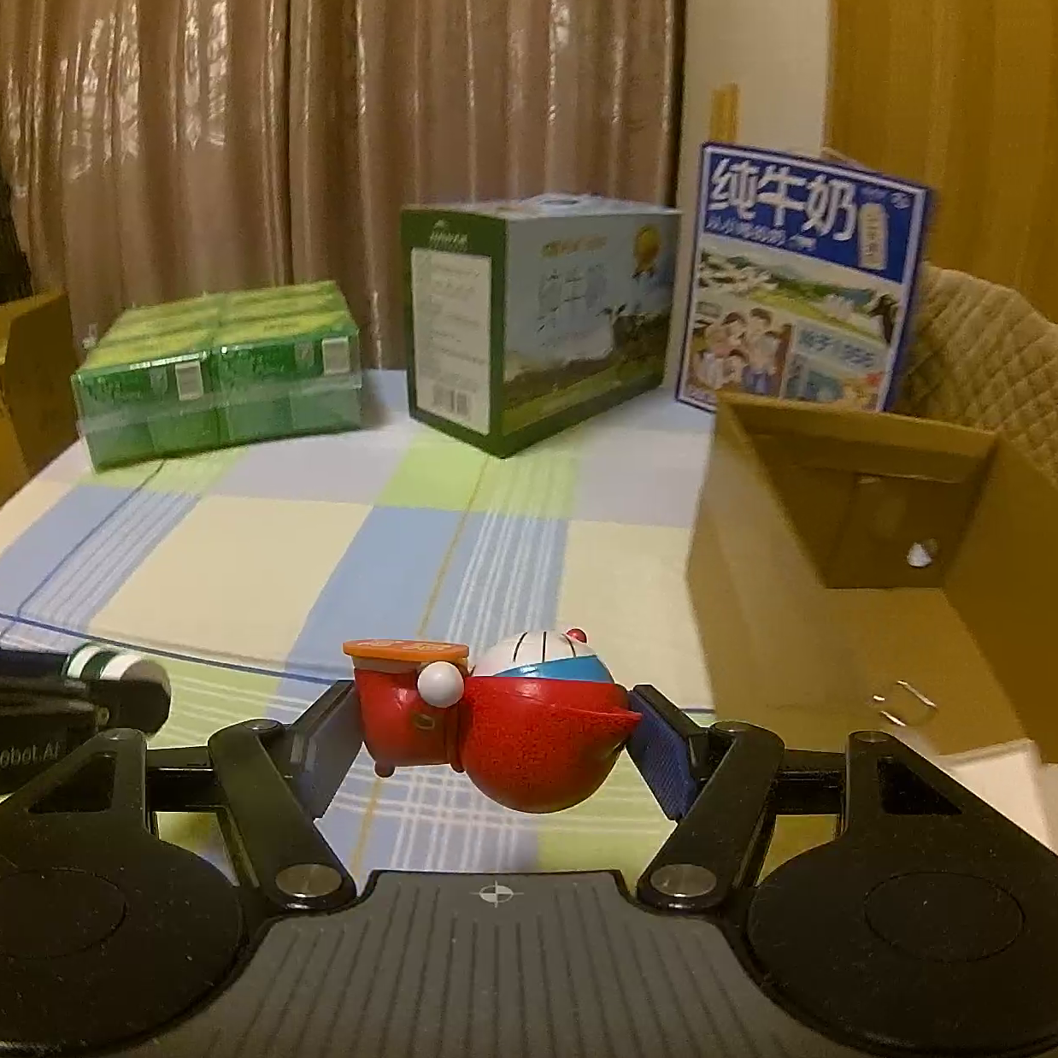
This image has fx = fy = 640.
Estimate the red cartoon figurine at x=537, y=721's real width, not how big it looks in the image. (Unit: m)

roughly 0.033 metres

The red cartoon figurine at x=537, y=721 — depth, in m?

roughly 0.120 metres

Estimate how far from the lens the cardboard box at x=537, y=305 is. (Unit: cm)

roughly 48.3 centimetres

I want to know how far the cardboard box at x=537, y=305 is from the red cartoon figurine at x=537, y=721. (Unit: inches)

roughly 16.8 inches

